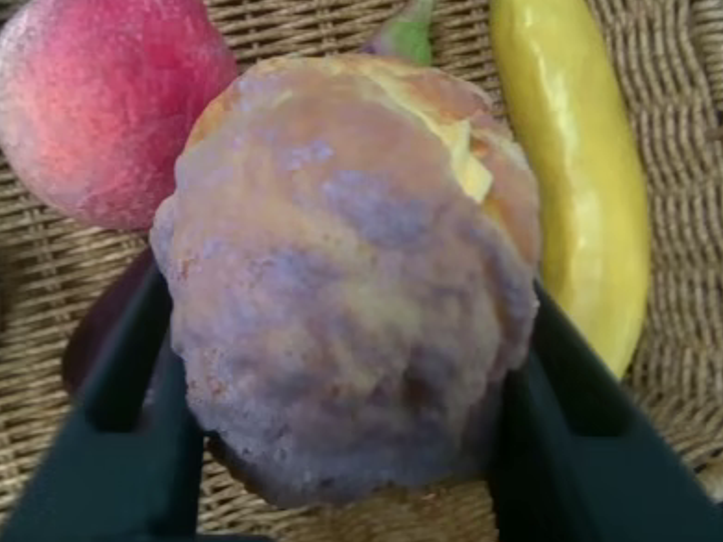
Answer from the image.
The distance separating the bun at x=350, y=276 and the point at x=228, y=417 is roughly 0.027 meters.
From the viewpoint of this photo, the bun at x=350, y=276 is 0.085 meters away.
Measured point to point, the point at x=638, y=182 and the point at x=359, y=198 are 0.153 meters apart.
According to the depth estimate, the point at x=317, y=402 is 0.086 meters from the camera.
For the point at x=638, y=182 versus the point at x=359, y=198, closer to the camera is the point at x=359, y=198.
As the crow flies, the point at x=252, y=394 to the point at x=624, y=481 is 0.052 meters.
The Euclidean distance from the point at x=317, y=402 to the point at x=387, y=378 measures 0.011 meters.
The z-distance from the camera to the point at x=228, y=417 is 0.086 meters.
